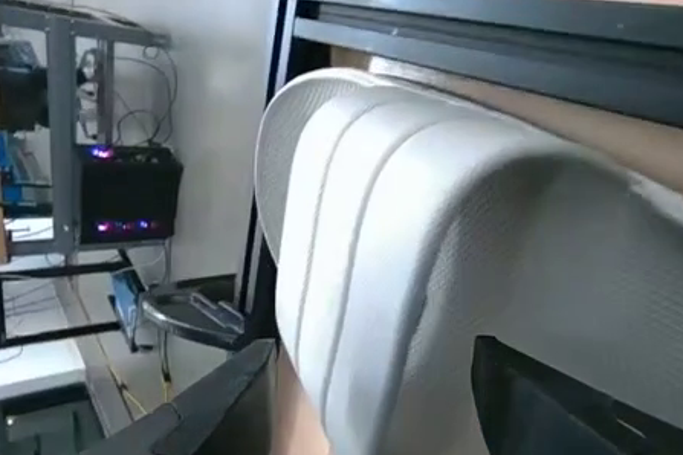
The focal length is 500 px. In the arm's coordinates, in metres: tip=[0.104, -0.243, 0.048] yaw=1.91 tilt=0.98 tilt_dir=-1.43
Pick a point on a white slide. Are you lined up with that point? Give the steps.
White slide: at (446, 275)
Going straight down, the gripper lands at: (384, 356)
Gap right in the image ≈ 0.010 m
Gap up in the image ≈ 0.020 m
Image right, in the arm's axes = (cos(yaw), sin(yaw)) = (cos(1.91), sin(1.91)) = (-0.333, 0.943)
Image up, in the arm's axes = (-sin(yaw), cos(yaw)) = (-0.943, -0.333)
Move = gap right × image right + gap up × image up = 0.010 × (-0.333, 0.943) + 0.020 × (-0.943, -0.333) = (-0.022, 0.003) m
Goal = tip + move = (0.104, -0.243) + (-0.022, 0.003) = (0.082, -0.240) m
Length of the move = √((-0.022)² + 0.003²) = 0.022 m
Lined up (within 0.02 m)? 0.022 ≥ 0.02, so no
